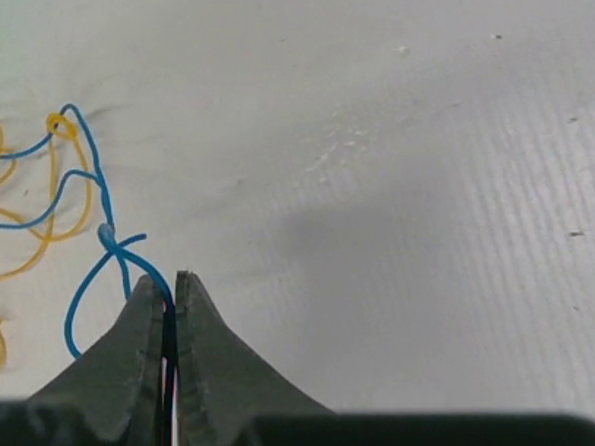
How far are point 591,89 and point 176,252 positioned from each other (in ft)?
0.517

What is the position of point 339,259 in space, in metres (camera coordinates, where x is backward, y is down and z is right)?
(-0.244, 0.014, 0.015)

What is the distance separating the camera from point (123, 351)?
9.2 cm

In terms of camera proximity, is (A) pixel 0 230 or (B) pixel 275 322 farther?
(A) pixel 0 230

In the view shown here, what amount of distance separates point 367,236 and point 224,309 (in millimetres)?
63

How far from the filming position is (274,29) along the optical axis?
244mm

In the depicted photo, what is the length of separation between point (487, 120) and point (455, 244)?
44 mm

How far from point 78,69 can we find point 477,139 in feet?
0.530

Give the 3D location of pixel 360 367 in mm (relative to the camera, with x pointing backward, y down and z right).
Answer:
(-245, 54, 22)

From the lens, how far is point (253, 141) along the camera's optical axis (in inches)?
9.74

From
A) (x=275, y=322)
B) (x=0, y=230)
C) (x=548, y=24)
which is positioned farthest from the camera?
(x=0, y=230)

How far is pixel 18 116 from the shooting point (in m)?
0.265

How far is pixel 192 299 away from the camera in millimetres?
121

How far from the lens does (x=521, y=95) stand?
0.231 meters

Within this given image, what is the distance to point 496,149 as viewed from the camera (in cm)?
23.3

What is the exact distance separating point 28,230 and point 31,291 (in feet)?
0.091

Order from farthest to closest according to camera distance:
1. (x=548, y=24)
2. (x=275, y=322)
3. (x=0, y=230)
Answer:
(x=0, y=230), (x=275, y=322), (x=548, y=24)

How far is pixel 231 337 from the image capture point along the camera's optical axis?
0.102 metres

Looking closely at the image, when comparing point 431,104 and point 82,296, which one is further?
point 82,296

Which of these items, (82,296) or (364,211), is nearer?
(364,211)

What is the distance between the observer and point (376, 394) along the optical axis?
0.245 meters

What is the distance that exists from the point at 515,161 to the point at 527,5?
0.053 meters

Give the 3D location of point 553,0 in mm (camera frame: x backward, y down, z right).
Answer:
(-227, -74, 83)
